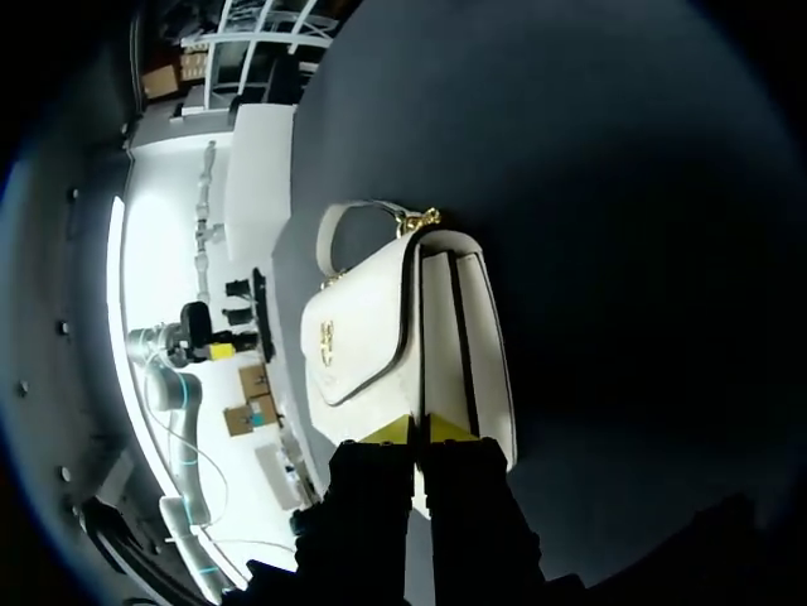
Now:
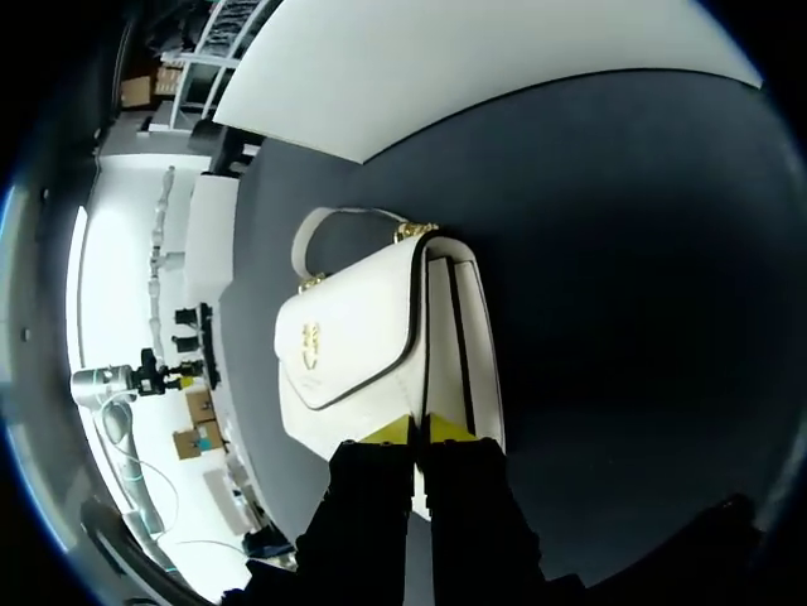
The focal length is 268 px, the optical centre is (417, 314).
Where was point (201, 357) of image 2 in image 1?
[254, 330]
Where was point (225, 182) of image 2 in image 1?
[276, 111]
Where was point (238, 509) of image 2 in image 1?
[290, 485]
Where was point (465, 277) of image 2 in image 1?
moved
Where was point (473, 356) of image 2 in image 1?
moved
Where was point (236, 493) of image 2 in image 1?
[288, 468]
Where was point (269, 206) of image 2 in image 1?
[351, 90]
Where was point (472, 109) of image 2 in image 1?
out of view
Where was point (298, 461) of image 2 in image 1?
hidden
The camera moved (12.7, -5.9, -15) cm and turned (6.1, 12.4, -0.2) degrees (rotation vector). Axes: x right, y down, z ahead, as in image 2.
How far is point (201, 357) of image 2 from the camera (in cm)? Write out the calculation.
In image 1: (254, 330)
Lens distortion: too large to triangulate
Estimated depth ≈ 158.7 cm
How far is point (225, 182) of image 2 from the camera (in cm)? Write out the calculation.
In image 1: (276, 111)
Lens distortion: too large to triangulate
Estimated depth ≈ 54.2 cm
